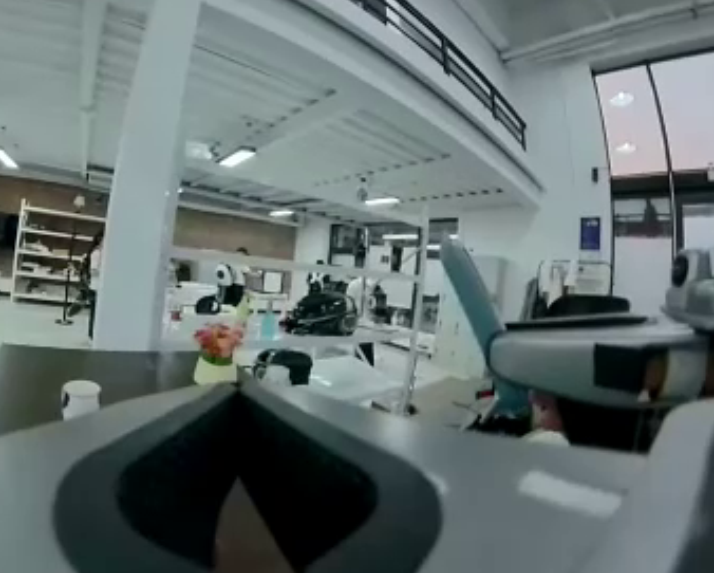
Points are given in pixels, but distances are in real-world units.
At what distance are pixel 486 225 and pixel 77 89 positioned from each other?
6010 mm

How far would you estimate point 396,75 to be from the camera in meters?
2.00

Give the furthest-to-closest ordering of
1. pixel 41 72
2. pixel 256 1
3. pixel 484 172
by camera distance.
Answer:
pixel 484 172 → pixel 41 72 → pixel 256 1

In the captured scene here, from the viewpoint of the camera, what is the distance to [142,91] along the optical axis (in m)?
0.88

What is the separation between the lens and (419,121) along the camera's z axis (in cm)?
234.6

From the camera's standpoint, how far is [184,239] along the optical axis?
5110 millimetres

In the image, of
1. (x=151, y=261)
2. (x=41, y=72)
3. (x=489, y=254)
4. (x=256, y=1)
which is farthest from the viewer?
(x=489, y=254)

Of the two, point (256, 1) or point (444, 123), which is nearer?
point (256, 1)

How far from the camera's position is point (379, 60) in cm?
186.0

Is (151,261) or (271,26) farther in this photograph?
(271,26)

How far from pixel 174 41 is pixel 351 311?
1730 millimetres

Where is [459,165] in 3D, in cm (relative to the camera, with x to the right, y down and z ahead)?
(137.1, -148.0, 407.5)

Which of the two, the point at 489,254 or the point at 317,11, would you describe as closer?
the point at 317,11

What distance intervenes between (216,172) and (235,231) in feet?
15.94

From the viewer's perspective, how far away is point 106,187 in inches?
167.95

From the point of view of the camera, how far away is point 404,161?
403.7 cm

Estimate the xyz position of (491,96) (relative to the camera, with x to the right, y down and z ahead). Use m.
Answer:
(1.911, -2.361, 3.894)

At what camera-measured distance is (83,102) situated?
1.70m

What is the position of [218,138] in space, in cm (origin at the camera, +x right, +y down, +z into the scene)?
(-154.2, -174.7, 321.8)

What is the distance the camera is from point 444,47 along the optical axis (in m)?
2.91

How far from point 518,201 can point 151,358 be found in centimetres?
518.4

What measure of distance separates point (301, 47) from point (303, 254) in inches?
199.09

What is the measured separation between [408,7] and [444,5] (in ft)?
5.13
